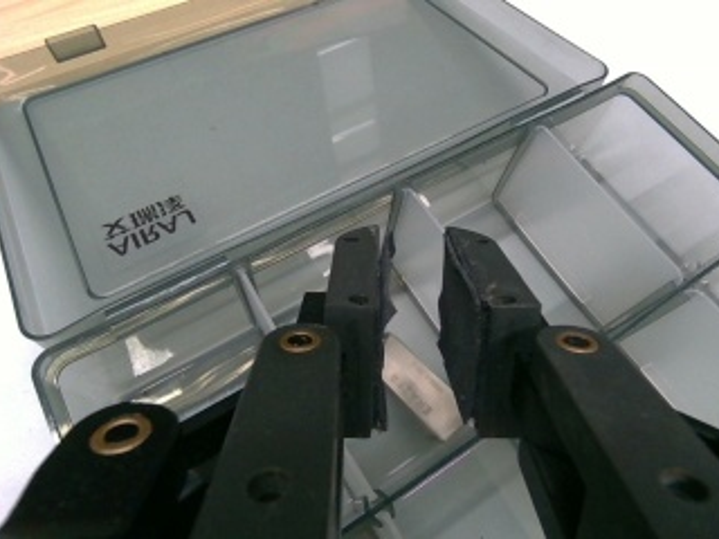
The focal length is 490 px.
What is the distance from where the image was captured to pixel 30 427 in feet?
0.455

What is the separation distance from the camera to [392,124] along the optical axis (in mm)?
189

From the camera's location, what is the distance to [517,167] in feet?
0.518

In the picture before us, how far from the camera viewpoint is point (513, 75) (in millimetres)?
198

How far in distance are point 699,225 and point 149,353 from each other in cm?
18.0

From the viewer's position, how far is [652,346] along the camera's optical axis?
142 millimetres

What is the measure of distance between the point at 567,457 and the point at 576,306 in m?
0.109

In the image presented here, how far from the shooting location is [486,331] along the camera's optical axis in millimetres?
76

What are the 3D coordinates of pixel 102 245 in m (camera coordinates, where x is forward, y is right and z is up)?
(0.154, -0.080, 0.007)

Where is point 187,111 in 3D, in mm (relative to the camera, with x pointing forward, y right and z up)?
(187, -65, 60)

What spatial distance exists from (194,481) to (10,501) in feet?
0.336

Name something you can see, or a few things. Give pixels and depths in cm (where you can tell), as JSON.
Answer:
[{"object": "clear lid", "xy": [275, 124]}, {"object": "upright divider", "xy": [412, 241], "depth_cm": 13.7}]

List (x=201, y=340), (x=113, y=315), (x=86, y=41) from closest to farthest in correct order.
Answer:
(x=113, y=315) → (x=201, y=340) → (x=86, y=41)

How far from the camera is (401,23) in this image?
0.215 metres

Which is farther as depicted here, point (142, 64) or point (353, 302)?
point (142, 64)

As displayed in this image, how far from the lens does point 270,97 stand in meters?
0.193

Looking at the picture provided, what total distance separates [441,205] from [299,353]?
0.115 meters

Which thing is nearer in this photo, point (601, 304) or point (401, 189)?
point (401, 189)
